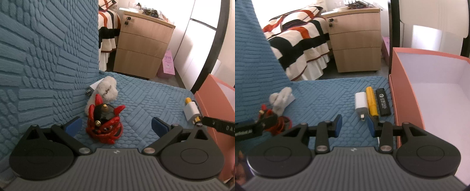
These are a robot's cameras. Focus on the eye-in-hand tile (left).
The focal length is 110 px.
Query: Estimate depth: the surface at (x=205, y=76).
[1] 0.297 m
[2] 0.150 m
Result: [1]
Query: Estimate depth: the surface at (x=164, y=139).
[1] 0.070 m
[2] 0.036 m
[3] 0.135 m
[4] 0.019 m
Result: [1]
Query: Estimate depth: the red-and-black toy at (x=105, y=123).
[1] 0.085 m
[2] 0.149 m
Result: [2]
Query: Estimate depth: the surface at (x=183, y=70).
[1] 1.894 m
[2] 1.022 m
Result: [2]
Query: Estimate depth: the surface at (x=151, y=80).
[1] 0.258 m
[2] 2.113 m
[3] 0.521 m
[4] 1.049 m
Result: [4]
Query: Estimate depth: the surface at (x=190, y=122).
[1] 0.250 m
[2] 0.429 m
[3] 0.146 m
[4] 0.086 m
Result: [1]
